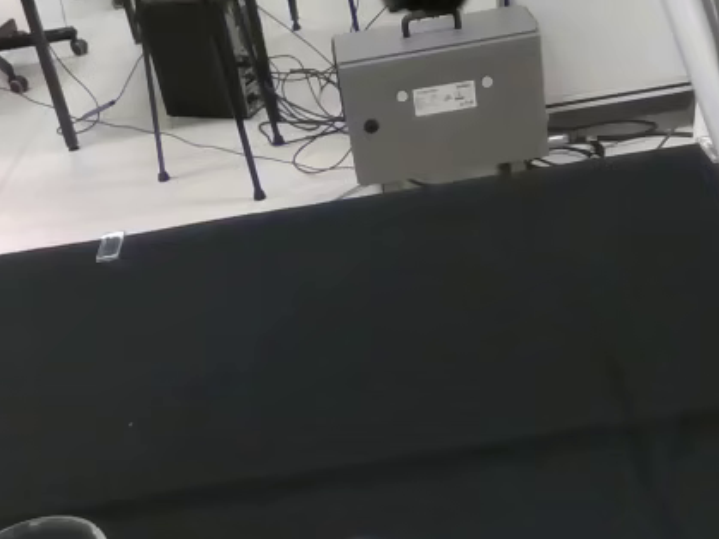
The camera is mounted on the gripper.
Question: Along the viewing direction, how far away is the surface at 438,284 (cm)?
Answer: 74 cm

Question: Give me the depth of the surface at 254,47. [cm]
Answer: 298 cm

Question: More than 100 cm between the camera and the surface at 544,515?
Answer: No

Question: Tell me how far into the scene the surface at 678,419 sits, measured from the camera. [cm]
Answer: 58 cm

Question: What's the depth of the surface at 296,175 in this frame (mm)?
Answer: 2747 mm

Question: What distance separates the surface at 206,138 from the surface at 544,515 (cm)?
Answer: 262 cm

